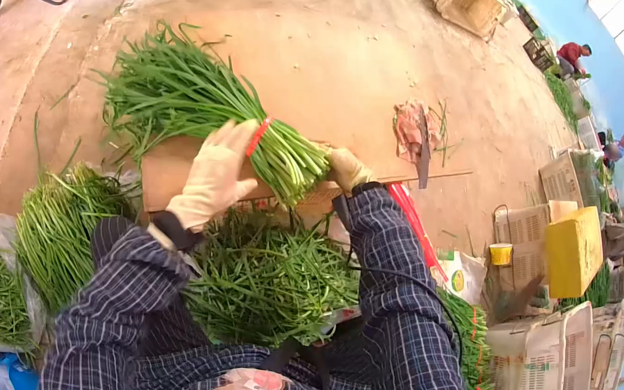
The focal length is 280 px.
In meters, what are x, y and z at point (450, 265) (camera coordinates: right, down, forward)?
(0.659, 0.313, 1.180)

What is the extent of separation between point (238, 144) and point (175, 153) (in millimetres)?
198

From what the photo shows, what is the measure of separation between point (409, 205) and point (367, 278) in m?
0.325

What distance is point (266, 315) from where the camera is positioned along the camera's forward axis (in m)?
0.604

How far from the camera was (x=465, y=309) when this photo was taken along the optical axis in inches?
41.56

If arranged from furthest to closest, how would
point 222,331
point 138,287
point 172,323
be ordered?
point 222,331 > point 172,323 > point 138,287

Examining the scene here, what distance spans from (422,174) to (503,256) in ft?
3.249

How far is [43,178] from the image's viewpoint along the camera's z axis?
691mm

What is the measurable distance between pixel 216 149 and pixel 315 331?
51.6cm

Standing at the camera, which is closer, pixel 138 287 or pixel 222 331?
pixel 138 287

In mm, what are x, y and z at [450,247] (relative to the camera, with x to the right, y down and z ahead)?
(661, 235, 1204)

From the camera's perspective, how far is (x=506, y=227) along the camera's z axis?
1.332 meters

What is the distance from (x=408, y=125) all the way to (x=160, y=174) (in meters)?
0.603

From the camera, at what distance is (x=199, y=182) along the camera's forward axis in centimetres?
35.7

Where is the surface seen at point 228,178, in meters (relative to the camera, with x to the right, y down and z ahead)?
(-0.114, -0.022, 0.374)

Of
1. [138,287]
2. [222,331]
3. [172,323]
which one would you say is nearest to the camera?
[138,287]

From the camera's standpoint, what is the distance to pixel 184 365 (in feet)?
1.199

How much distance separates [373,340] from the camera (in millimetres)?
352

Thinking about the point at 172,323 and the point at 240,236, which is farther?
the point at 240,236

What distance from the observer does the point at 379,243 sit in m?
0.408

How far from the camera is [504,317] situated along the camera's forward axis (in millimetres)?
1278

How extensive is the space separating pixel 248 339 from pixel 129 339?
0.416m
